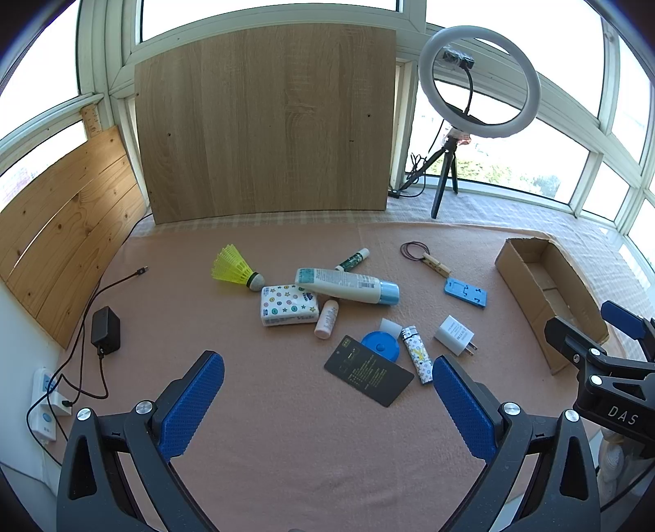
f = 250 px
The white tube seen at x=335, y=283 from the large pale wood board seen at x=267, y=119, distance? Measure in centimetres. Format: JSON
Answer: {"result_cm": 34.3}
